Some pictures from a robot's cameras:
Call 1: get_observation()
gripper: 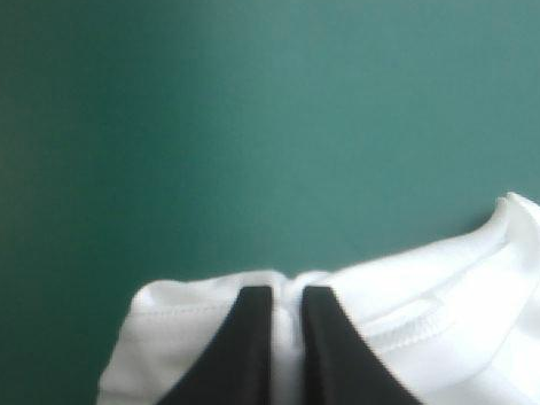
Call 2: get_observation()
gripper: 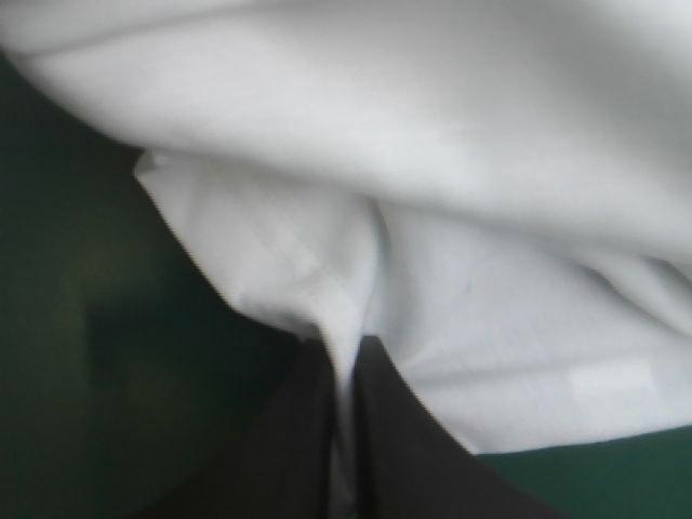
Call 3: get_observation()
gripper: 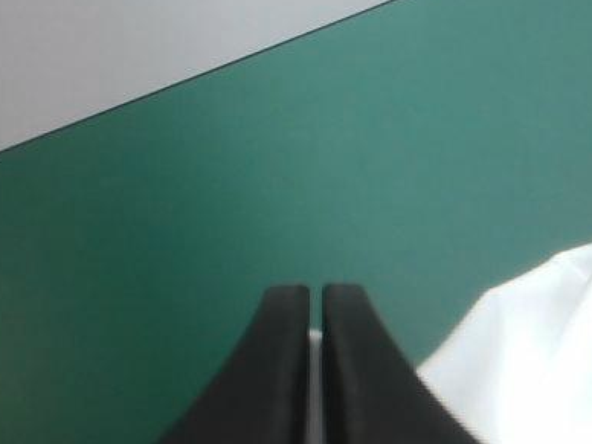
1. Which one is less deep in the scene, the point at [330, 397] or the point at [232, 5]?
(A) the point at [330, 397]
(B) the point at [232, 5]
(A)
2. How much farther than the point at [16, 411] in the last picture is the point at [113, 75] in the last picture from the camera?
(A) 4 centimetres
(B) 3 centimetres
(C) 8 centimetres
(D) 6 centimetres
(C)
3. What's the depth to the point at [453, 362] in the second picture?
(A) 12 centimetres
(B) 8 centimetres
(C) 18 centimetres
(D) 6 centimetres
(A)
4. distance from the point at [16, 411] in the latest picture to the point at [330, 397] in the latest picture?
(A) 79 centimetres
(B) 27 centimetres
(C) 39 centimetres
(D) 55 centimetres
(C)
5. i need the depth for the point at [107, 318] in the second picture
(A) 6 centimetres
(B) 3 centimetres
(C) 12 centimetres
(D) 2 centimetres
(C)
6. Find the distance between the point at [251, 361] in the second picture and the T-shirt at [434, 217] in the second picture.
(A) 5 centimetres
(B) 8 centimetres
(A)
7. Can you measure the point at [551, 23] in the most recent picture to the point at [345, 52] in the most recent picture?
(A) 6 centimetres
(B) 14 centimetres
(B)
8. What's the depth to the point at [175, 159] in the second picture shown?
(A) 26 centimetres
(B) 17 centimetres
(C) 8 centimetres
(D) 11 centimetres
(D)
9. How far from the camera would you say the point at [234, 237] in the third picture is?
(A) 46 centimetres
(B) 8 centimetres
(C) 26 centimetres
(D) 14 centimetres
(A)
